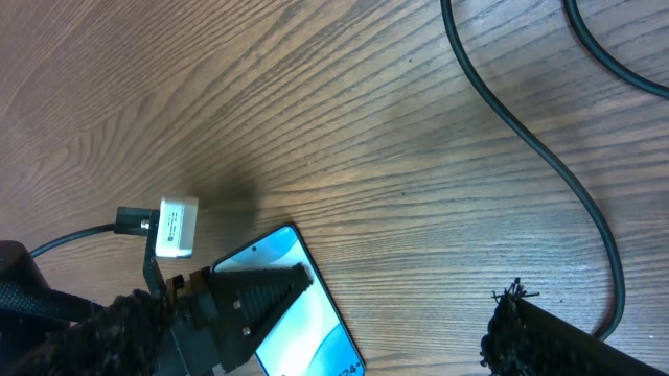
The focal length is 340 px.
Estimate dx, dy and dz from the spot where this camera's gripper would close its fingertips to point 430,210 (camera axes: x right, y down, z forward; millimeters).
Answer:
(68, -18, 137)

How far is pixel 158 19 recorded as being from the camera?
28.3 centimetres

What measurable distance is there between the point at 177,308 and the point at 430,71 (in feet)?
0.687

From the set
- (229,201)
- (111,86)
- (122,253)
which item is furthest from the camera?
(122,253)

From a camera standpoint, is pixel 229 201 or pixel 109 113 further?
pixel 109 113

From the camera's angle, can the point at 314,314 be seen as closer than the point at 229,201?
Yes

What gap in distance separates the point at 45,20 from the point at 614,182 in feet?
1.679

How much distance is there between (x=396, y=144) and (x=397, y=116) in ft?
0.062

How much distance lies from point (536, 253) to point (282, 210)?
19.0 cm

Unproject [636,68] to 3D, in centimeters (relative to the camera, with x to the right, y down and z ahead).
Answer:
(14.6, -5.7, 16.1)

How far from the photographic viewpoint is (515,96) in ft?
0.615

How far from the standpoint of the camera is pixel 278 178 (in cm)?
28.2

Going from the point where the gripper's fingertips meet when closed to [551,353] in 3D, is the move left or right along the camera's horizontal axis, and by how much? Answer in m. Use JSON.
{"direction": "right", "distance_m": 0.047}

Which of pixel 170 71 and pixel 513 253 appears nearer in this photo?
pixel 513 253

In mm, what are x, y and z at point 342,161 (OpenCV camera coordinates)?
(8, -18, 250)

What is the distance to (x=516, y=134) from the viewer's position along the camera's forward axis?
0.193 meters

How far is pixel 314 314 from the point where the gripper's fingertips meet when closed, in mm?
210

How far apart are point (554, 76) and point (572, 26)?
0.079 ft

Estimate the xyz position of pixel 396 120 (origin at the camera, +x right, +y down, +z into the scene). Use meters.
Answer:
(0.043, -0.043, 0.222)

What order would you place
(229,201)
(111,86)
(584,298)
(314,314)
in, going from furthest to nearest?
(111,86) → (229,201) → (314,314) → (584,298)

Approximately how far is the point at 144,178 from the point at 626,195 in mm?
405

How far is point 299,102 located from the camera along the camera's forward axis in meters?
0.250

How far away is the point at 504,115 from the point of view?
18.5 centimetres

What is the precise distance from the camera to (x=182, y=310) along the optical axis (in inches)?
7.97

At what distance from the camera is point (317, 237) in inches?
11.20

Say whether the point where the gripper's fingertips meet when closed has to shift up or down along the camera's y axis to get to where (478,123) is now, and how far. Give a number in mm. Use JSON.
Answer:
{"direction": "up", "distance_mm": 72}

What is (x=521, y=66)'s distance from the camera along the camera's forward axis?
181mm
